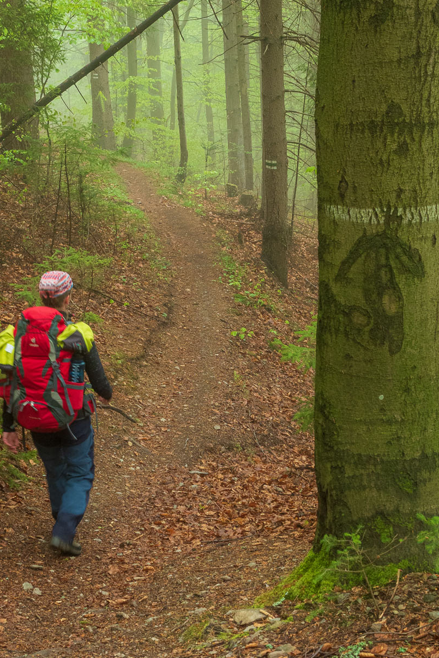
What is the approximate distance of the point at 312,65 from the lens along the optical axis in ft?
49.5

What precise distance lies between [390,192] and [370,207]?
11 centimetres

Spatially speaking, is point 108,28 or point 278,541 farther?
point 108,28

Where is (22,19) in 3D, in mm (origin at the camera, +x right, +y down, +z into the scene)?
(-3176, -4957, 10562)

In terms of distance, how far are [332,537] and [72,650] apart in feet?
5.64

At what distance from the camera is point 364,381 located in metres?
3.19

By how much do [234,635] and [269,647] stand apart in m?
0.32

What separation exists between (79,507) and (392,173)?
3.56 meters

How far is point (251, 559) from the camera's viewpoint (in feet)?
15.4

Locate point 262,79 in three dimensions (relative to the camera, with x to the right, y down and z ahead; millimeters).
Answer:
(850, -5090, 13676)

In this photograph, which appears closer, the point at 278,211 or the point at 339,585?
the point at 339,585

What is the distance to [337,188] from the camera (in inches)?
126

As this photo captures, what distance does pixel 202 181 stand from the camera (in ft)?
81.9

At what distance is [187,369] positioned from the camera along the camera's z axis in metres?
10.5

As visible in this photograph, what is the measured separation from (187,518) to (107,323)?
496 centimetres

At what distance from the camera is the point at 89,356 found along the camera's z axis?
16.4ft

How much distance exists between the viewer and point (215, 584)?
14.3 feet

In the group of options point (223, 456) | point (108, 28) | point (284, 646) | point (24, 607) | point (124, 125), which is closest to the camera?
point (284, 646)

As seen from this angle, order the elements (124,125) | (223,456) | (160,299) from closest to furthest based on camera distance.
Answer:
(223,456)
(160,299)
(124,125)

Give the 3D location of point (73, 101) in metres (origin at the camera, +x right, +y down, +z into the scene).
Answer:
(-11.21, -17.36, 50.24)

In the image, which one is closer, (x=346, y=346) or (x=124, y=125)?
(x=346, y=346)

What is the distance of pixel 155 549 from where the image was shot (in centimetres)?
555

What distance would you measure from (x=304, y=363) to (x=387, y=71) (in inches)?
179
